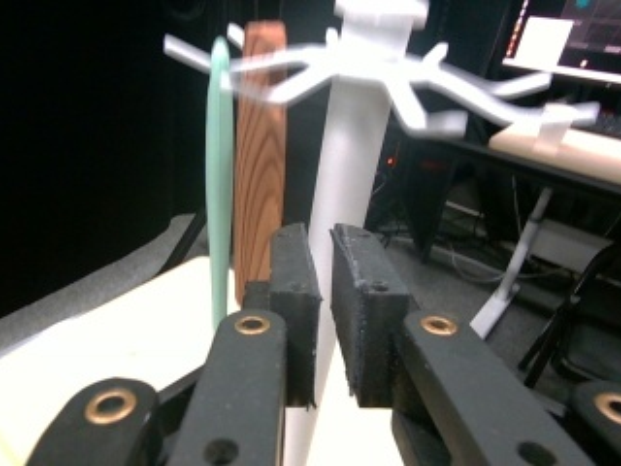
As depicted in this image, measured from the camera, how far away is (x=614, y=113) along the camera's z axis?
57.33 inches

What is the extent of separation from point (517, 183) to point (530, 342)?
654 millimetres

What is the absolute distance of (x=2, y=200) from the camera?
3.626ft

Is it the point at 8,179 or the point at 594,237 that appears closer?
the point at 8,179

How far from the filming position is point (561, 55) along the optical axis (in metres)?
1.299

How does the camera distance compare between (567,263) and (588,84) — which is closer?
(588,84)

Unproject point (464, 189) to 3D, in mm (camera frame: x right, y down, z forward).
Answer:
(777, -222, 2190)

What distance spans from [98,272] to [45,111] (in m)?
0.621

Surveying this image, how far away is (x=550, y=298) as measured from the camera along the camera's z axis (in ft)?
5.959

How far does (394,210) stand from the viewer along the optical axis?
2.123m

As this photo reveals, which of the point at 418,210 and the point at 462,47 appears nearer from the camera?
the point at 462,47

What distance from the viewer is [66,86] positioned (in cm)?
115.4

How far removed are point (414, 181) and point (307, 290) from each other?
194.8cm

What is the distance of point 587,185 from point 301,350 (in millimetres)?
1029

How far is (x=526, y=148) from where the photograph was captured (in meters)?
1.096

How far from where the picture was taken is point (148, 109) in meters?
1.431

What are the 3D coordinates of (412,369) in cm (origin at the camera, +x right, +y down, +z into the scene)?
(1.5, 2.1, 6.6)
